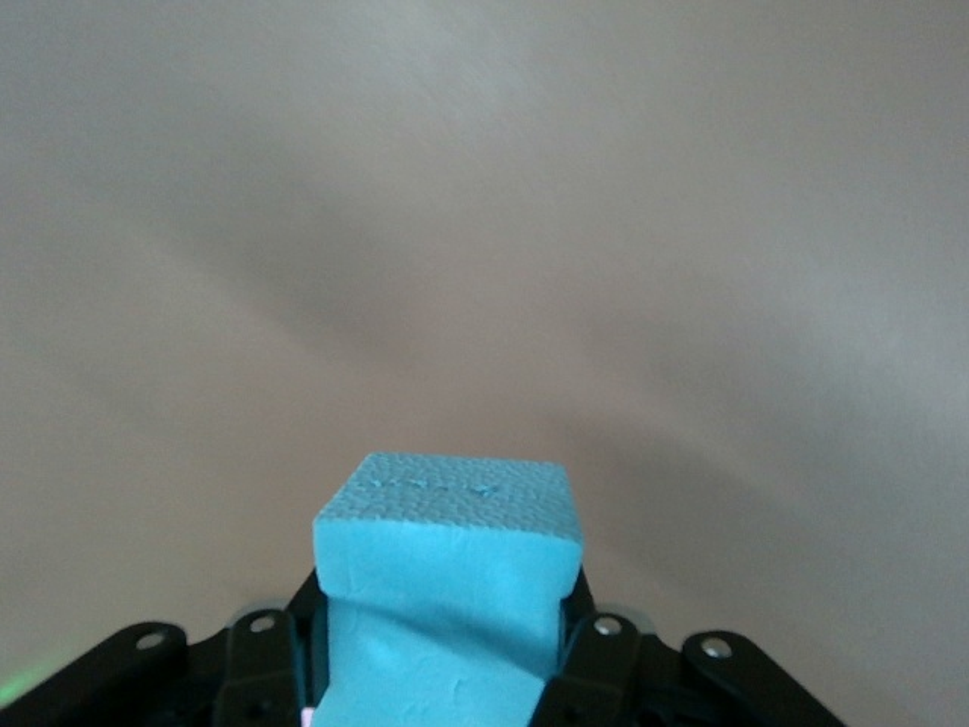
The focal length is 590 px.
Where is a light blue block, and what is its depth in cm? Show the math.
Pixel: (448, 556)
Endpoints: (323, 589), (570, 589)
Size in the image = 570 - 323 = 247 px
Real size ≈ 5.2 cm
Distance = focal length · real size / size in the image = 590 · 5.2 / 247 = 12.4 cm
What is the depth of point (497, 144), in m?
0.32
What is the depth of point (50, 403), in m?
0.42
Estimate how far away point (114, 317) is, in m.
0.39
